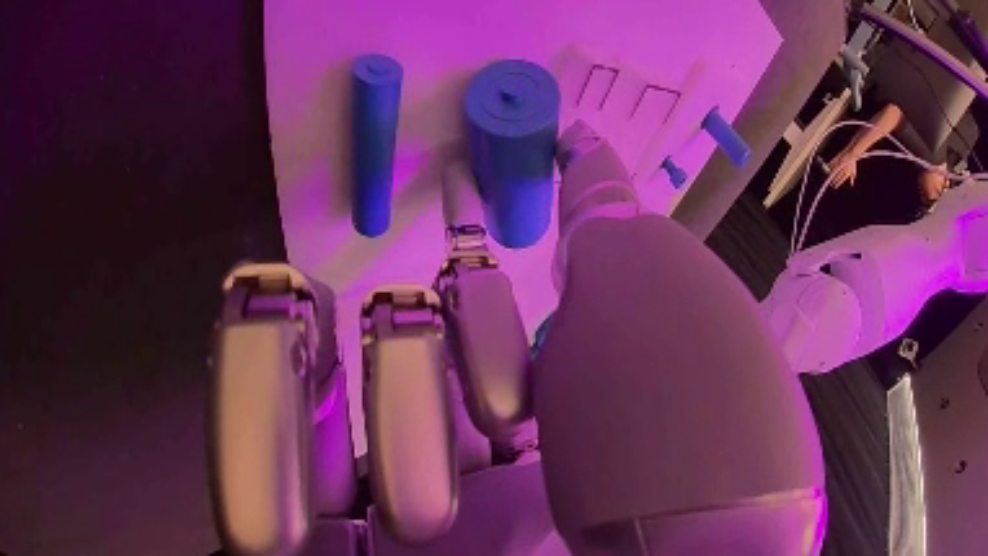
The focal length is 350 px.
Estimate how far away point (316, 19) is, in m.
0.070
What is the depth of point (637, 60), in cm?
16.4
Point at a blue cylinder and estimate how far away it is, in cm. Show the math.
Location: (513, 104)
Edges: (472, 153), (552, 153)
Size in pixels = 552 − 472 = 80 px
True size ≈ 2.7 cm
Depth = focal length × true size ÷ size in pixels = 350 × 2.7 ÷ 80 = 11.8 cm
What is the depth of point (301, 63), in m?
0.074
